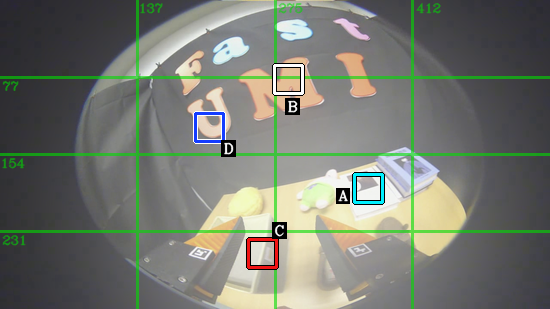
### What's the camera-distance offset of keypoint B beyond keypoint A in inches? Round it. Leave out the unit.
6

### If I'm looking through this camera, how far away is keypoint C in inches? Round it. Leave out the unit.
8

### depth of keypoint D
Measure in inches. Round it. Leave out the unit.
30

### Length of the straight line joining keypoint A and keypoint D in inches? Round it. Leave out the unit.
35

